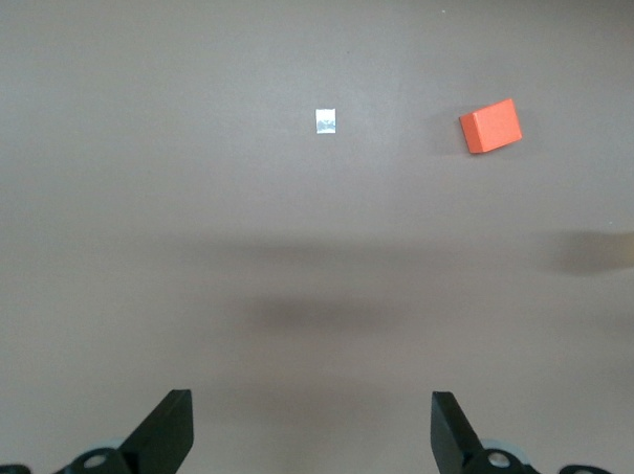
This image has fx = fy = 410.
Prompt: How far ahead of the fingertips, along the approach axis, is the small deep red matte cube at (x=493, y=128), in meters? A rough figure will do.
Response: Something like 0.33 meters.

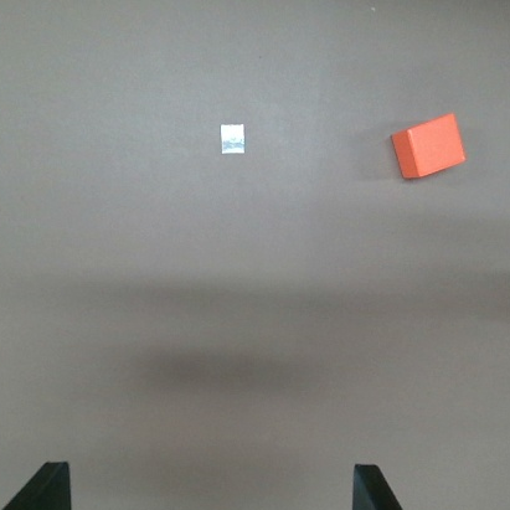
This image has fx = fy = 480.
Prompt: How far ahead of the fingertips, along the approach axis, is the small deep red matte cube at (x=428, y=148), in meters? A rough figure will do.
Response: Something like 0.33 meters.

